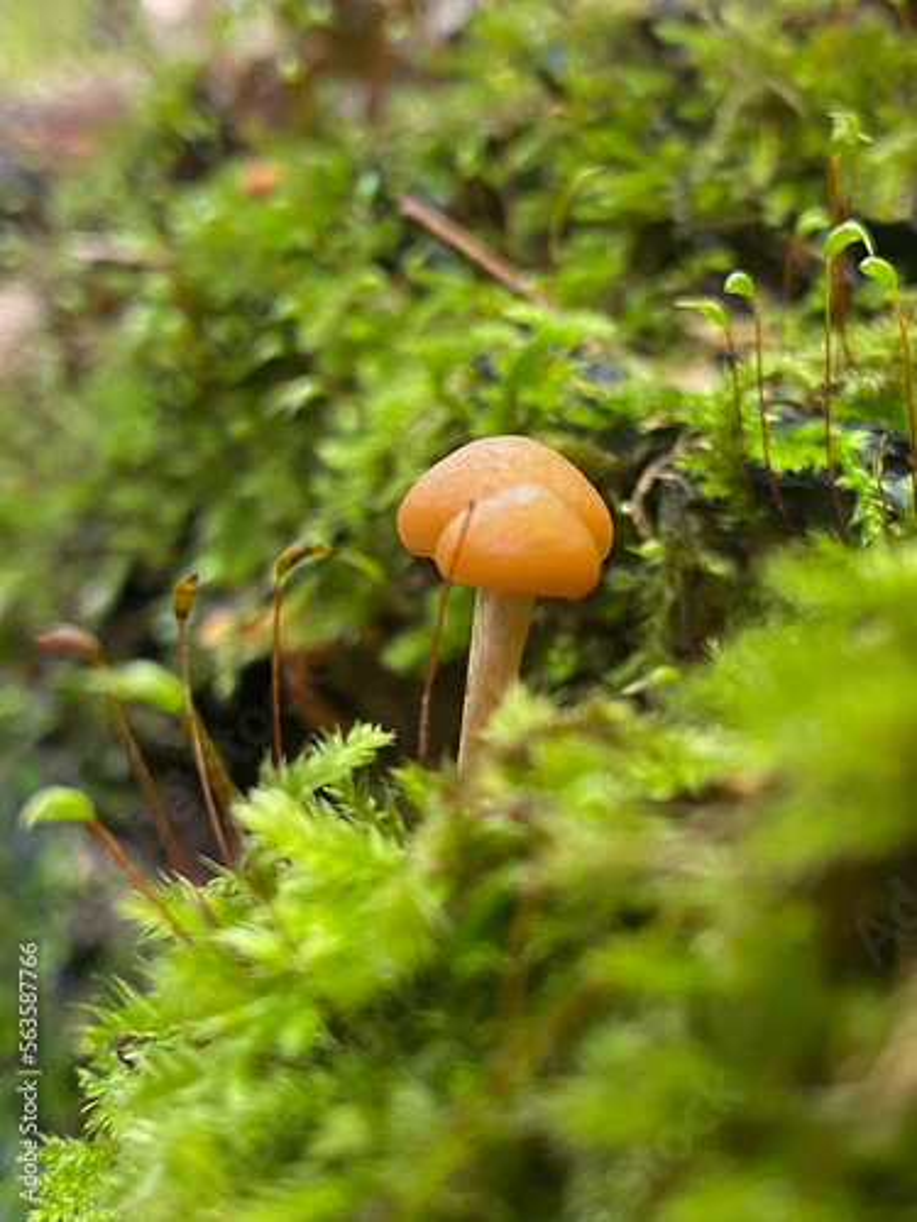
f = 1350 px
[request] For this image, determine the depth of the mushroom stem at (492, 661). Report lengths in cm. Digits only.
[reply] 7
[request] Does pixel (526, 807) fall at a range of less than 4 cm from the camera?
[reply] No.
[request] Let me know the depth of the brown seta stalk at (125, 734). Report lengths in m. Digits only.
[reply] 0.07
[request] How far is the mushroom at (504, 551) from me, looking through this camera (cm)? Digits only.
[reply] 6
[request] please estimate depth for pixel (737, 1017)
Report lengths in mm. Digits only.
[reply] 47
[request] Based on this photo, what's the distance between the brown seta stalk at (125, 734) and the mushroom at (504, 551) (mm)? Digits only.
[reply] 21
